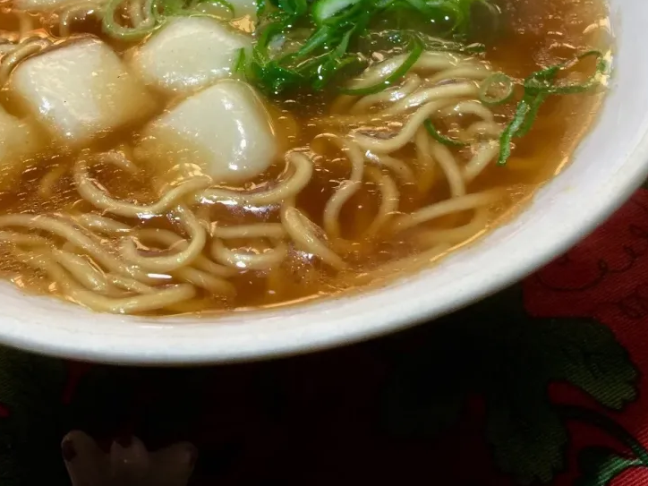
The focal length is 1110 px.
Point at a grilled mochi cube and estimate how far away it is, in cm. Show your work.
Location: (80, 92)
Opposite edges: (8, 82), (152, 102)
Span in pixels = √((152 - 8)² + (102 - 82)²) = 145 px
True span ≈ 3.3 cm
Depth = focal length × true span / span in pixels = 1110 × 3.3 / 145 = 25.3 cm
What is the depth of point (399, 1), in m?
0.258
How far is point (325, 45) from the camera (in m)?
0.256
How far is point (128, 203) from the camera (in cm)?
23.8
